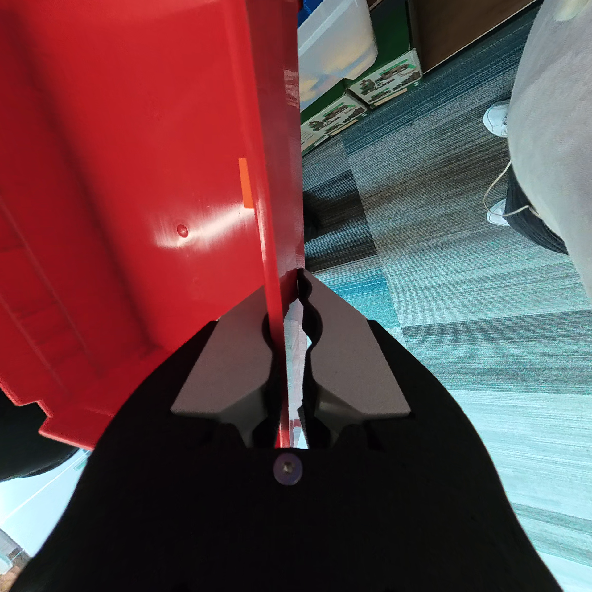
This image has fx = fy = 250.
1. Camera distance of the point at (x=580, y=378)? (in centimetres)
Approximately 115.5 centimetres
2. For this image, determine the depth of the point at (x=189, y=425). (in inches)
Approximately 2.4 inches
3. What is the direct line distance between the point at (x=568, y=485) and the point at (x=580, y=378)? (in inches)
Approximately 29.7 inches
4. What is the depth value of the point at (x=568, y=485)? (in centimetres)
Approximately 139.9 centimetres
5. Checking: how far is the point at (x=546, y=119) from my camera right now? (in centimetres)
Approximately 21.0 centimetres
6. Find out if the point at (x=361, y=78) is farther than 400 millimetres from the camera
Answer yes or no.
Yes
